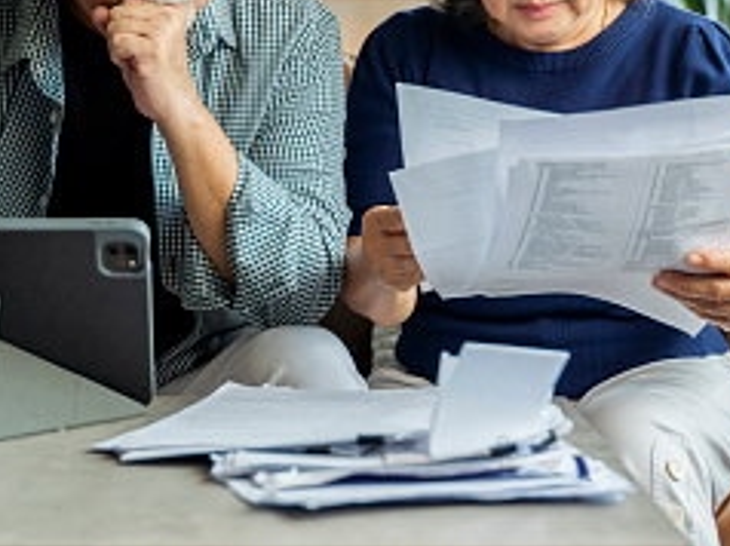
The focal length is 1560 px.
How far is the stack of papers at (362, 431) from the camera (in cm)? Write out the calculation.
Edges: (94, 448), (561, 431)
Real span ≈ 30.7 cm
Span in the image = √((561 - 94)² + (448 - 431)²) = 467 px
Distance from the camera = focal length · real span / span in the image = 1560 · 30.7 / 467 = 102.6 cm
